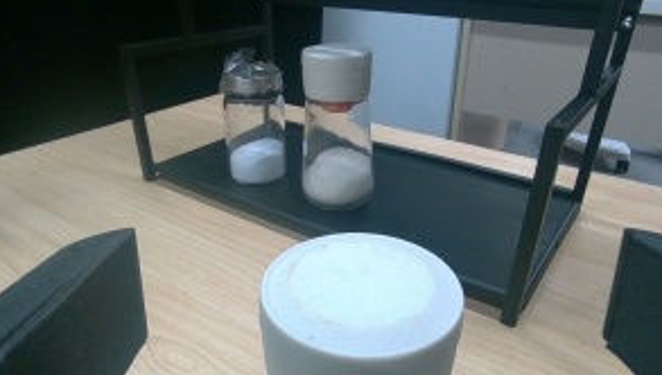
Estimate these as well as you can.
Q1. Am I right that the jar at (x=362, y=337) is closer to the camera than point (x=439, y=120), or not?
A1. Yes.

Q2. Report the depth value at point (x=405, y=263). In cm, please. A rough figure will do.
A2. 14cm.

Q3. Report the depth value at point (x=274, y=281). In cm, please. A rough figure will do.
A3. 14cm.

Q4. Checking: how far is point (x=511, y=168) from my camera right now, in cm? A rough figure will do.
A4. 62cm.

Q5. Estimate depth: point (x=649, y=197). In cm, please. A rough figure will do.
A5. 54cm.

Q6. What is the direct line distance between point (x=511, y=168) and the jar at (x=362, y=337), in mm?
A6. 555mm.

